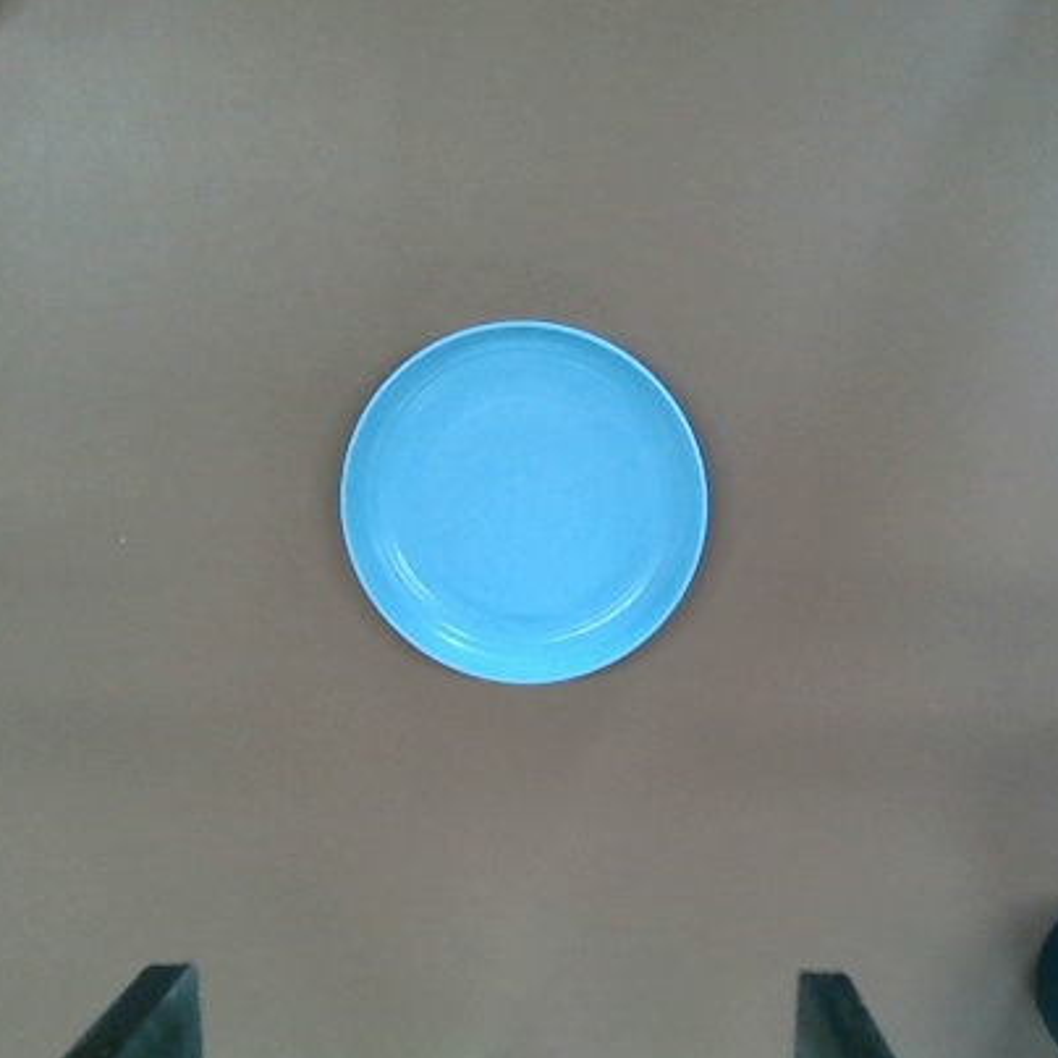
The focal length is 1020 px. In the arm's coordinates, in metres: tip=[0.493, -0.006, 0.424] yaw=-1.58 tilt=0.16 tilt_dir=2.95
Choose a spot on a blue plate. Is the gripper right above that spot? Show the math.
Blue plate: pixel (525, 485)
Where the gripper would land: (568, 532)
Error right in the picture ≈ -0.023 m
Error up in the picture ≈ 0.027 m
Picture right, in the arm's axes = (cos(yaw), sin(yaw)) = (cos(-1.58), sin(-1.58)) = (-0.009, -1.000)
Picture up, in the arm's axes = (-sin(yaw), cos(yaw)) = (1.000, -0.009)
Move = error right × picture right + error up × picture up = -0.023 × (-0.009, -1.000) + 0.027 × (1.000, -0.009) = (0.027, 0.023) m
Target = tip + move = (0.493, -0.006) + (0.027, 0.023) = (0.520, 0.017) m
Distance to move = √(0.027² + 0.023²) = 0.035 m
Lined up (within 0.02 m)? 0.035 ≥ 0.02, so no
